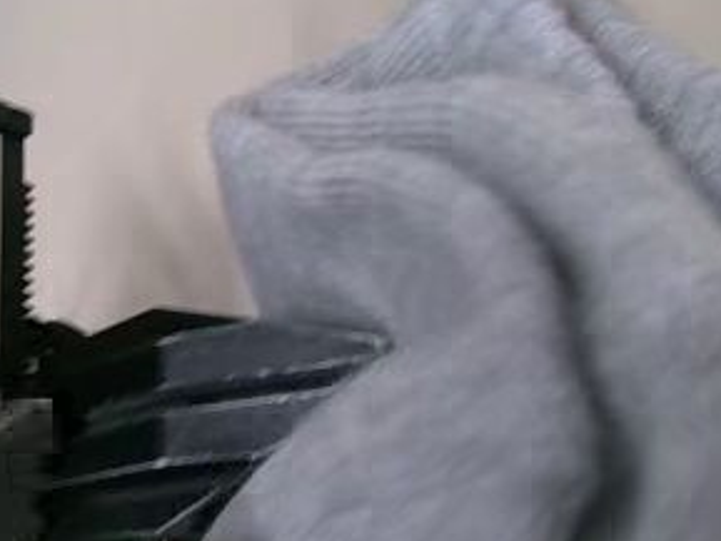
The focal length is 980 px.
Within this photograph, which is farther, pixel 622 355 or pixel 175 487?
pixel 175 487

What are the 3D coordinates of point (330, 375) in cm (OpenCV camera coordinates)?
(-0.3, 1.2, 10.9)

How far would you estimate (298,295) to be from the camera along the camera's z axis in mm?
112

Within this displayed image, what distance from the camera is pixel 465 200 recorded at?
8.1 cm

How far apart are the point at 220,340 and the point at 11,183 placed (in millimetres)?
68

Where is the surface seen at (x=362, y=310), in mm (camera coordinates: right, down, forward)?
(0, 4, 97)

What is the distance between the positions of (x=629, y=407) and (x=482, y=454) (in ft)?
0.034

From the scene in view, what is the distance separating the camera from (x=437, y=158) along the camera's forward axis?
88 mm

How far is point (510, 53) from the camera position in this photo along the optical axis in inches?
4.65

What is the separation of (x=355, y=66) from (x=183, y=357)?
44mm

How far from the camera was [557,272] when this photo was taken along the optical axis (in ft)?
0.245

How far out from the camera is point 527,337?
0.069 metres

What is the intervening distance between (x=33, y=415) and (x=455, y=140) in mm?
49

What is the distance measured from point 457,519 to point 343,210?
0.036m

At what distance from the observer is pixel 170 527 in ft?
0.415

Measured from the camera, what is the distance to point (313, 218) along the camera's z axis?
100mm

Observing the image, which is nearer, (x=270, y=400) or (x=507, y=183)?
(x=507, y=183)

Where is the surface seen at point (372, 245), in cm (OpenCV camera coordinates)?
(0.1, -0.2, 9.1)

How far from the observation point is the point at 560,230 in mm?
77
